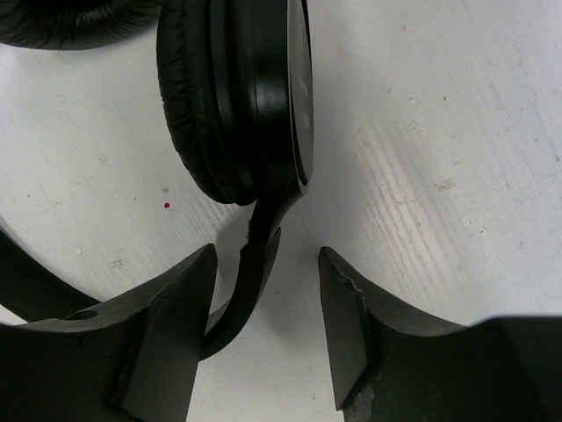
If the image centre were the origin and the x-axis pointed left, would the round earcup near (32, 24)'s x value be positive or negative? Positive.
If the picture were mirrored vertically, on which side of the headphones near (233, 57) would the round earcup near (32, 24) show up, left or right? Left.
